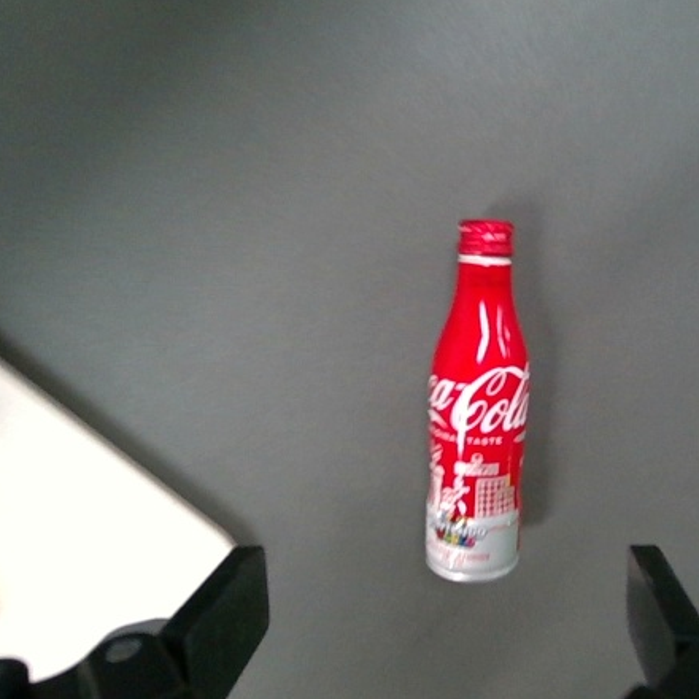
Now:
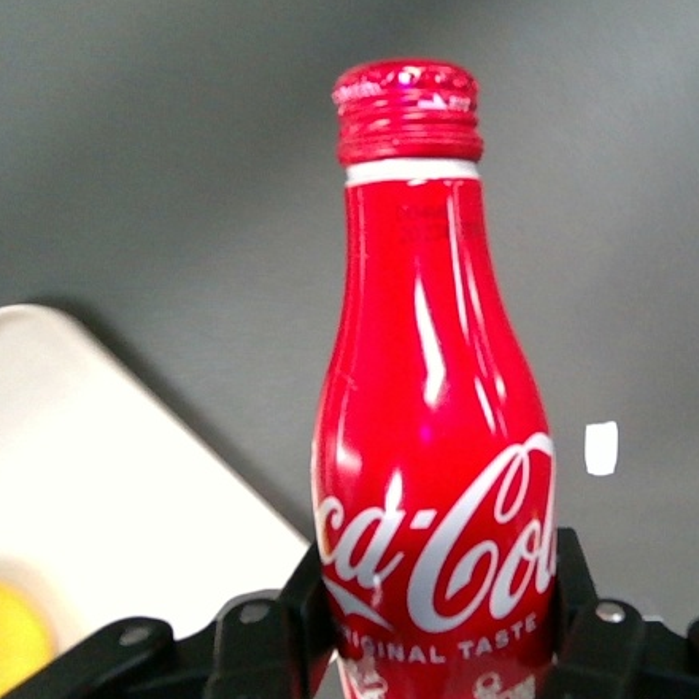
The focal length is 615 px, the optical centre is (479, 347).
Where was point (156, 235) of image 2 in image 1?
out of view
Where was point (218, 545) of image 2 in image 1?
[101, 514]
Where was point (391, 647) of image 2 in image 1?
moved
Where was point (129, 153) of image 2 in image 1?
out of view
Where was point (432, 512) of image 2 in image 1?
moved
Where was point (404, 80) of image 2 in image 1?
moved
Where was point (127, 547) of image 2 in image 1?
[13, 521]
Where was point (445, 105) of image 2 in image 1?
moved
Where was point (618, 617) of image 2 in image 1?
on the gripper
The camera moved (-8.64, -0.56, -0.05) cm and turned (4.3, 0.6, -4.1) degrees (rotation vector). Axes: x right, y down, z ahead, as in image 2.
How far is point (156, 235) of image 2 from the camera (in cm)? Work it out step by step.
In image 1: out of view, so can't triangulate
Estimated depth: about 33.6 cm
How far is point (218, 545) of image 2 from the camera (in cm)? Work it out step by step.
In image 1: (101, 514)
Lens distortion: small
Without the rotation = (101, 514) rotated by (-4.3, -0.6, 4.1) degrees = (71, 537)
Parallax in x = 71 - 218 = -147 px
Pixels from centre = 71 - 479 = -408 px
Depth = (focal length * move right - pixels from centre * move ahead) / parallax = (615 * (-8.64) - (-408) * (-0.05)) / (-147) = (-5313.6 - 20.4) / (-147) = -5334 / (-147) = 36.3 cm
